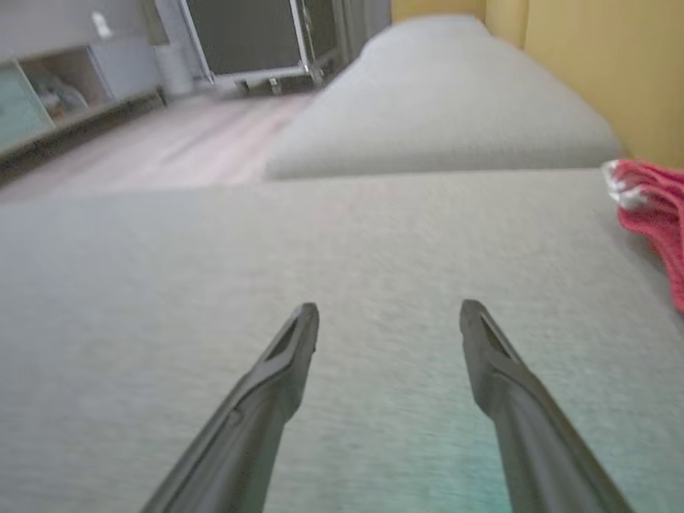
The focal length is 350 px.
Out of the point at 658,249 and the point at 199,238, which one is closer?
the point at 658,249

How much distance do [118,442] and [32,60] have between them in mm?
2972

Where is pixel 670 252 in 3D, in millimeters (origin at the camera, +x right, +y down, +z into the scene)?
(176, -3, 167)

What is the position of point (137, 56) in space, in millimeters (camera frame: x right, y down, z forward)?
(-1377, -1353, 2617)

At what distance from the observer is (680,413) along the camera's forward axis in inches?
4.71

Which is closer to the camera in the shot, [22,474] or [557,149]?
[22,474]

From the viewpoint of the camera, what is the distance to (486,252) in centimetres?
21.9

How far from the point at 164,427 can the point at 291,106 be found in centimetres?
238.6

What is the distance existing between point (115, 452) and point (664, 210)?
30.1 centimetres

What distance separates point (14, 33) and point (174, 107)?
0.92 metres

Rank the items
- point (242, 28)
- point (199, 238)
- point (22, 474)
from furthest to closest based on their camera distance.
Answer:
point (242, 28) → point (199, 238) → point (22, 474)

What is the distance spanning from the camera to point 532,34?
1136 millimetres

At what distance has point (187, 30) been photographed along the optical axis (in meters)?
3.41

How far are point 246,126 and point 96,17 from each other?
4.897ft

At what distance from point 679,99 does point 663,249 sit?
1.273 feet

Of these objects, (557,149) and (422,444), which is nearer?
(422,444)

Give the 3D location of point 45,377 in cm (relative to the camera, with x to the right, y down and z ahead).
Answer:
(-15.6, 6.4, 19.4)

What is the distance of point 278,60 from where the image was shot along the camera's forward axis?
245.2cm

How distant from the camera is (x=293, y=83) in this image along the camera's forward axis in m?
2.86

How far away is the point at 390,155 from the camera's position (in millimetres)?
514

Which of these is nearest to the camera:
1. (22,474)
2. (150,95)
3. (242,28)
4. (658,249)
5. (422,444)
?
(422,444)

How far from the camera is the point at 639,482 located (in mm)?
105

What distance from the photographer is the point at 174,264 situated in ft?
0.86
